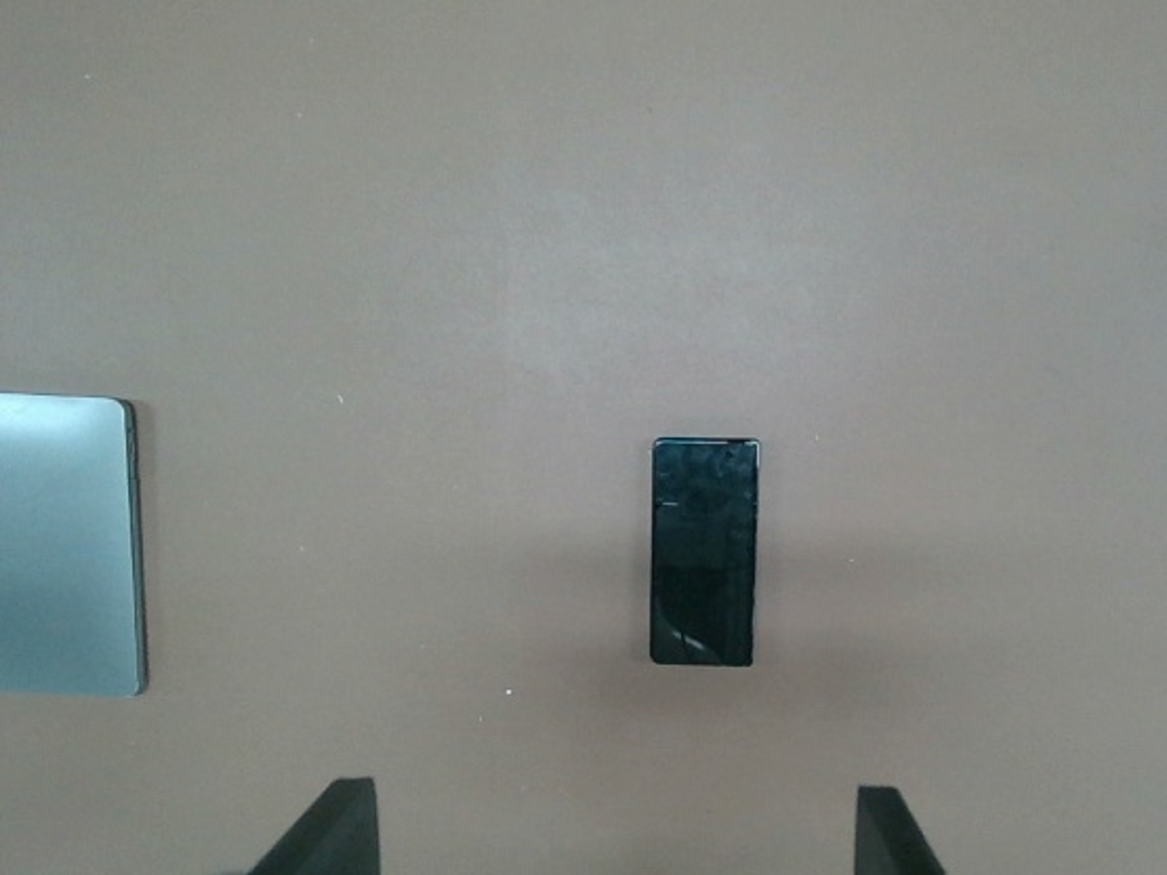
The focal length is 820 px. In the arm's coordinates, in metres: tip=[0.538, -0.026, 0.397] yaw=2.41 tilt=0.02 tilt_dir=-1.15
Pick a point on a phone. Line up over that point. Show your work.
Phone: at (703, 541)
Where the gripper would land: (669, 534)
Gap right in the image ≈ 0.023 m
Gap up in the image ≈ -0.005 m
Image right, in the arm's axes = (cos(yaw), sin(yaw)) = (cos(2.41), sin(2.41)) = (-0.744, 0.668)
Image up, in the arm's axes = (-sin(yaw), cos(yaw)) = (-0.668, -0.744)
Move = gap right × image right + gap up × image up = 0.023 × (-0.744, 0.668) + (-0.005) × (-0.668, -0.744) = (-0.014, 0.019) m
New position = tip + move = (0.538, -0.026) + (-0.014, 0.019) = (0.524, -0.007) m
Distance to move = √((-0.014)² + 0.019²) = 0.024 m
Lined up before moving (within 0.02 m)? 0.024 ≥ 0.02, so no
